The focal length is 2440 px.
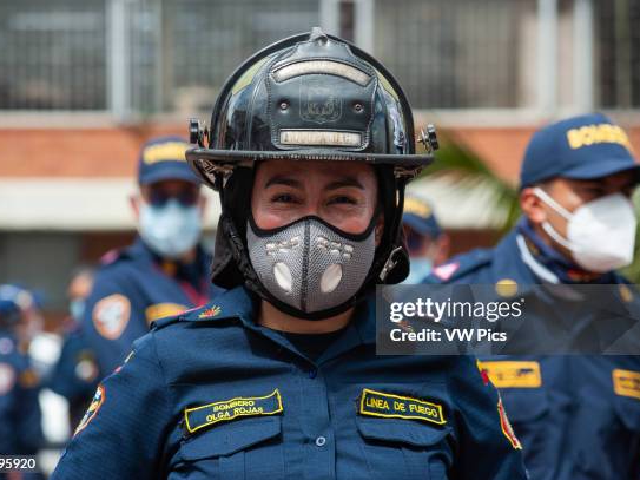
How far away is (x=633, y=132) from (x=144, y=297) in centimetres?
2485

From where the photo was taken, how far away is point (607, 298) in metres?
8.27

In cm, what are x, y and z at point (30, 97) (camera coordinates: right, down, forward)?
(-453, -223, 3820)

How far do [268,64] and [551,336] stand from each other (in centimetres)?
270

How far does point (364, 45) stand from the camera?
121 feet

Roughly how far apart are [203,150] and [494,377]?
2787 millimetres

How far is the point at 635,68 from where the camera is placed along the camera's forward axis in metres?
36.6

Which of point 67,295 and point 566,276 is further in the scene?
point 67,295

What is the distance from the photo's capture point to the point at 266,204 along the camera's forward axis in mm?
5429

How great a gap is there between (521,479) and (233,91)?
3.69 ft

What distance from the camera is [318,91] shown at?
5349mm

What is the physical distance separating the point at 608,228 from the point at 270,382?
3538 millimetres

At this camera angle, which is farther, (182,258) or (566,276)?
(182,258)

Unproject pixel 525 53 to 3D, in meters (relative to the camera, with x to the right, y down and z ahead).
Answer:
(3.10, -2.82, 37.02)

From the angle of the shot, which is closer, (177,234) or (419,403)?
(419,403)

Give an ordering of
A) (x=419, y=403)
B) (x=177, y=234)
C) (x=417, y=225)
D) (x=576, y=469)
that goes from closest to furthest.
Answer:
(x=419, y=403)
(x=576, y=469)
(x=177, y=234)
(x=417, y=225)

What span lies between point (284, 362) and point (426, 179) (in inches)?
386

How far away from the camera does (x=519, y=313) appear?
7235 mm

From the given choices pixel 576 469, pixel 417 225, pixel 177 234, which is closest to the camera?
pixel 576 469

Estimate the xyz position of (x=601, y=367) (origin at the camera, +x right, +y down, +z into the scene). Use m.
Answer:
(0.94, 0.43, 8.17)

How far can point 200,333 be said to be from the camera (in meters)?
5.41

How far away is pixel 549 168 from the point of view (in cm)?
892

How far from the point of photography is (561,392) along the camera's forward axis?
810 centimetres
